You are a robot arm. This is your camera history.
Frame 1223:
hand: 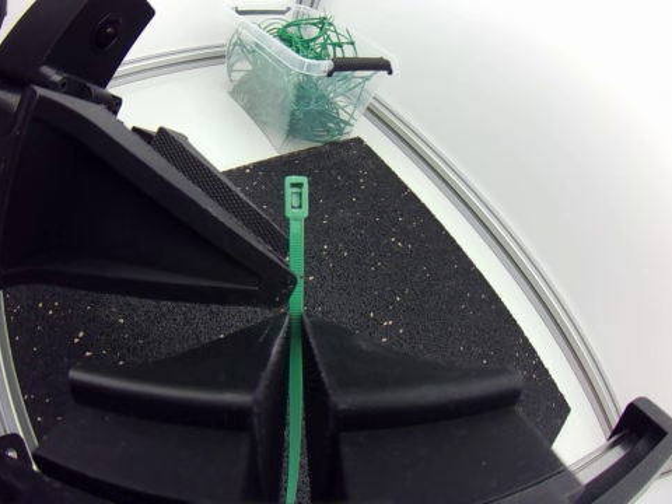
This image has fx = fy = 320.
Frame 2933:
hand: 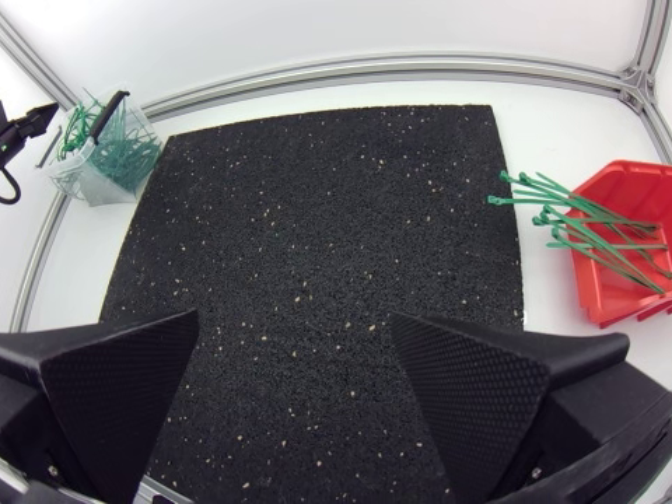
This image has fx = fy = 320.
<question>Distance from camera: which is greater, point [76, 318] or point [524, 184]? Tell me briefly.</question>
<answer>Farther: point [76, 318]</answer>
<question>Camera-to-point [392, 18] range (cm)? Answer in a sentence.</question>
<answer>That's 41.5 centimetres.</answer>
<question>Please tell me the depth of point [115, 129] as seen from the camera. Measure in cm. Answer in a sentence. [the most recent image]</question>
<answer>Its depth is about 42.5 centimetres.</answer>
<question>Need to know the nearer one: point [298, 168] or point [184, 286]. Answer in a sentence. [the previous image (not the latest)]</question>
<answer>Point [184, 286] sits closer.</answer>
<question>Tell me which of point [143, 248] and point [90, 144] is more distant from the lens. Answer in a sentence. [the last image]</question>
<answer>Point [143, 248] is farther.</answer>
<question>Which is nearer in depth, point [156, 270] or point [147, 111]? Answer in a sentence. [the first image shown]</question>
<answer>It looks like point [156, 270] is nearer.</answer>
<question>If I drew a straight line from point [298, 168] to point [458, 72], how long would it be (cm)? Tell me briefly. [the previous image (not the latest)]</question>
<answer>Straight line: 33.3 centimetres.</answer>
